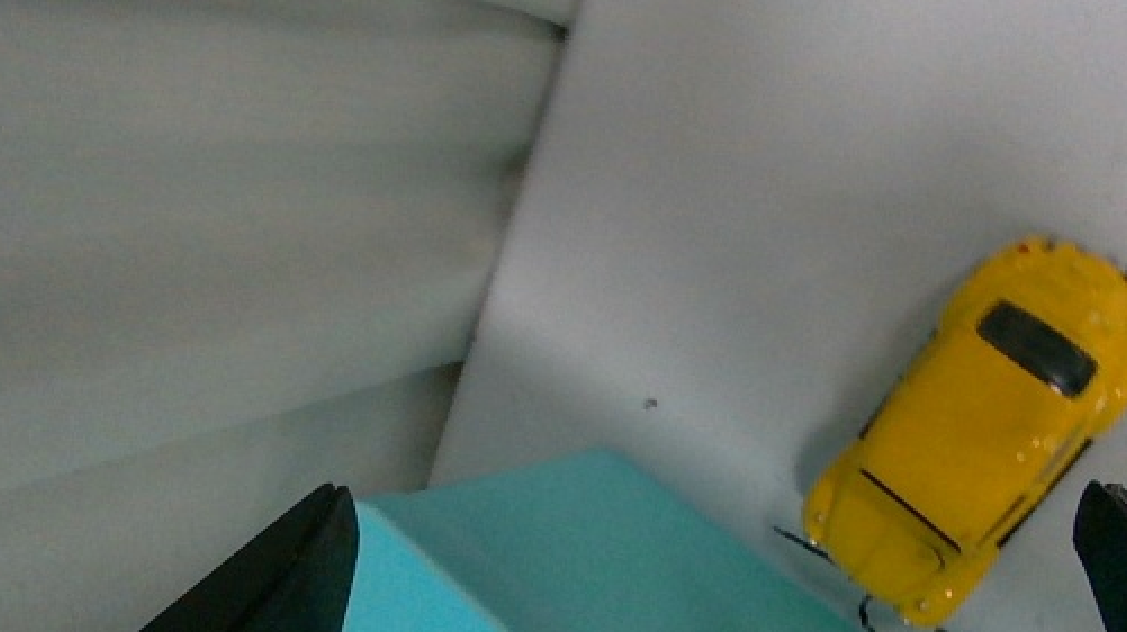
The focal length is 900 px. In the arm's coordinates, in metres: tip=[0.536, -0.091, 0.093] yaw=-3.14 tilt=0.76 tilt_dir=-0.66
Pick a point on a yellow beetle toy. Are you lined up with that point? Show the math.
Yellow beetle toy: pixel (988, 419)
Spot straight below the gripper: (986, 365)
Error right in the picture ≈ 0.002 m
Error up in the picture ≈ -0.012 m
Picture right, in the arm's axes = (cos(yaw), sin(yaw)) = (cos(-3.14), sin(-3.14)) = (-1.000, -0.002)
Picture up, in the arm's axes = (-sin(yaw), cos(yaw)) = (0.002, -1.000)
Move = error right * picture right + error up * picture up = 0.002 * (-1.000, -0.002) + (-0.012) * (0.002, -1.000) = (-0.002, 0.012) m
Target = tip + move = (0.536, -0.091) + (-0.002, 0.012) = (0.534, -0.079) m
Length of the move = sqrt((-0.002)^2 + 0.012^2) = 0.012 m
Lined up (within 0.02 m)? 0.012 < 0.02, so yes
